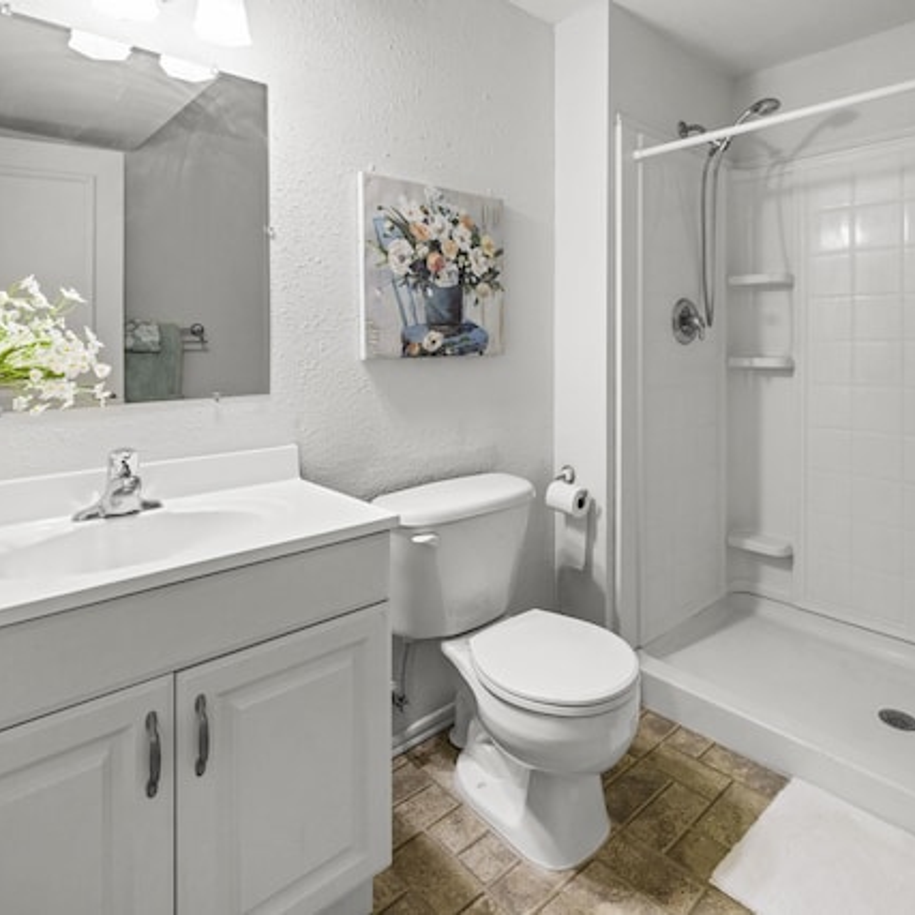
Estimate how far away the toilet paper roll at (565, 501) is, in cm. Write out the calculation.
Endpoints: (546, 492), (590, 504)
Real size ≈ 14.6 cm
Apparent size = sqrt((590 - 546)^2 + (504 - 492)^2) = 46 px
Focal length ≈ 680 px
Depth = focal length * real size / apparent size = 680 * 14.6 / 46 = 215.8 cm
